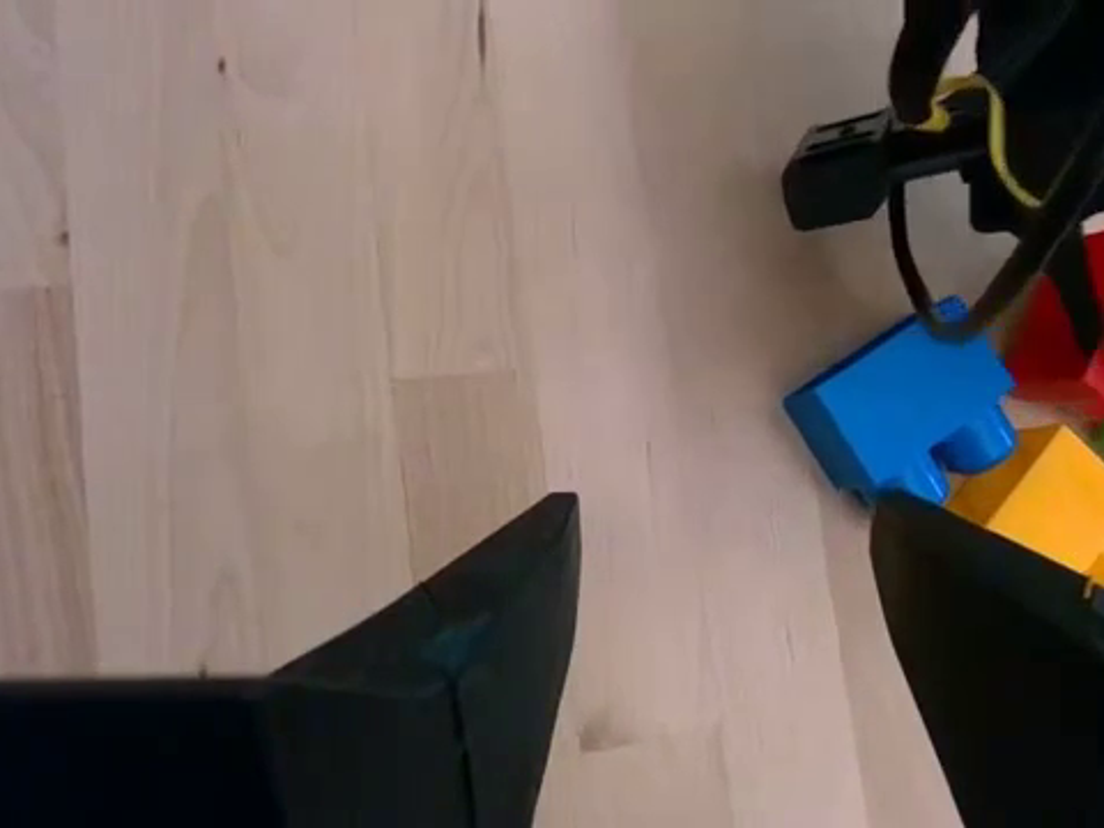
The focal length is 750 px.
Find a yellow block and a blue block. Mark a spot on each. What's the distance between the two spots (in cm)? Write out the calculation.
Yellow block: at (1052, 497), depth ≈ 25.0 cm
Blue block: at (898, 417), depth ≈ 24.4 cm
Difference in the image plane ≈ 6.0 cm
Depth difference = 25.0 − 24.4 = 0.6 cm
Distance = √(difference in the image plane² + depth difference²) = √(6.0² + 0.6²) = 6.0 cm
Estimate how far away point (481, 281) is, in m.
0.257
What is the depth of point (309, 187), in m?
0.251
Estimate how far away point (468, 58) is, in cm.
26.6
